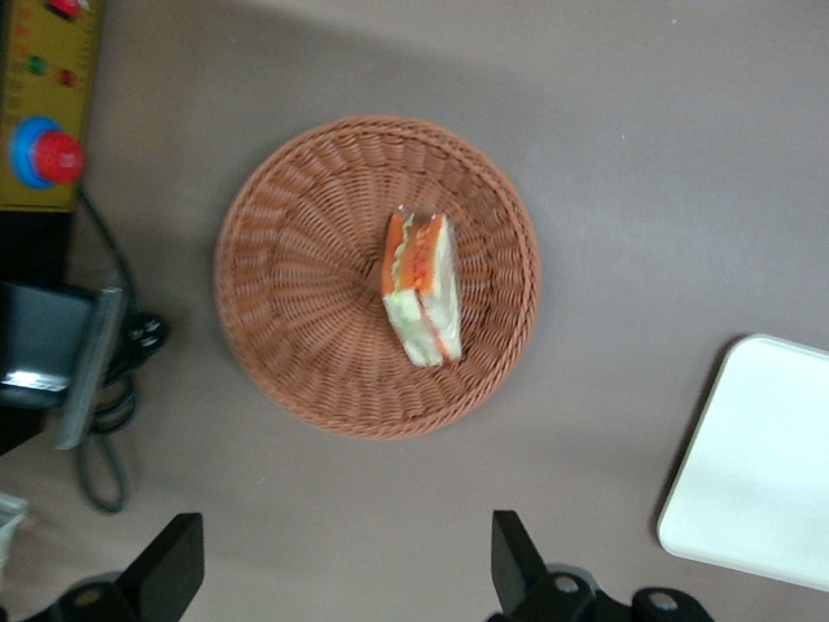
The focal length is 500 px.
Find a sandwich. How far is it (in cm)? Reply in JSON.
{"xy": [426, 289], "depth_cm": 37.6}
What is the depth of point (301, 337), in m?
0.50
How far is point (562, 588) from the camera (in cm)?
10.2
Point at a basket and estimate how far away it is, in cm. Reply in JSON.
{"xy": [298, 363], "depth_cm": 50.2}
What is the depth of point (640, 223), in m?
0.51
